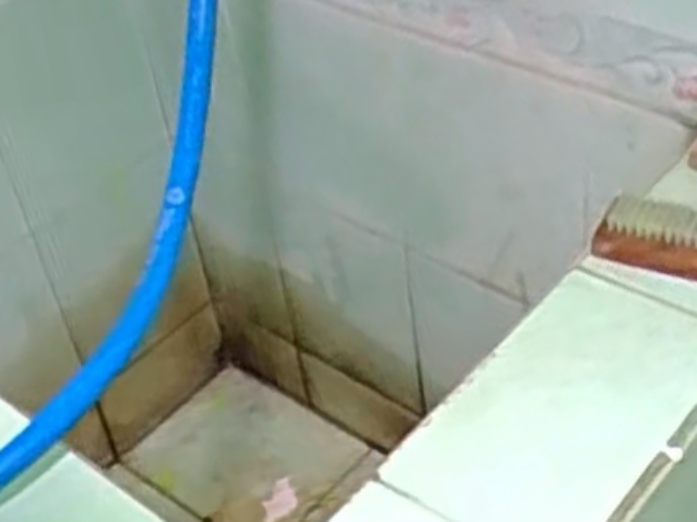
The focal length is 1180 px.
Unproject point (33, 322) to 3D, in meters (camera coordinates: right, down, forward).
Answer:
(-0.363, 0.071, 1.357)

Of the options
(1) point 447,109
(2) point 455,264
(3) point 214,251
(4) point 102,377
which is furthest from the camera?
(3) point 214,251

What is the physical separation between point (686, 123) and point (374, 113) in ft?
1.186

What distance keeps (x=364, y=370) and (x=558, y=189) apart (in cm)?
49.0

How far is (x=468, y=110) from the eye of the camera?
1.061 metres

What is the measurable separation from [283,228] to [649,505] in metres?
0.796

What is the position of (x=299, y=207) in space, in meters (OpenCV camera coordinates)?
(-0.054, -0.060, 1.325)

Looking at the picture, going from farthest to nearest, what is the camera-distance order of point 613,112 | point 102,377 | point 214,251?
1. point 214,251
2. point 613,112
3. point 102,377

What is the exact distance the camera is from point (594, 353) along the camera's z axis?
691 millimetres

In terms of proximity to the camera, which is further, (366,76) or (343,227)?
(343,227)

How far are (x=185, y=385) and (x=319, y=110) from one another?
51.8 centimetres

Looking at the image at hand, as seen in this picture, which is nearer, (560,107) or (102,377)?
(102,377)

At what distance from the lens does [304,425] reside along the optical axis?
1559mm

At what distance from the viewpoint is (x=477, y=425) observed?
663mm

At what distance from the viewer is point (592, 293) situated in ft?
2.371

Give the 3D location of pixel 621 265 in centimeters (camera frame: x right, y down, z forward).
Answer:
(17.0, 0.3, 73.2)

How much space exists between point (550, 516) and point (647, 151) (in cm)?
41.6

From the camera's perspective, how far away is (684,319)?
69.9 cm

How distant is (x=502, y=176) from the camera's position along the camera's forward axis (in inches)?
43.09

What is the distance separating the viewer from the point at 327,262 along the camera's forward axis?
1369 mm

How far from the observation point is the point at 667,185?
836 mm

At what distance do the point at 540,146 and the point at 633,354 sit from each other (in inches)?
15.08

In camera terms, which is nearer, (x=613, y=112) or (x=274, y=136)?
(x=613, y=112)
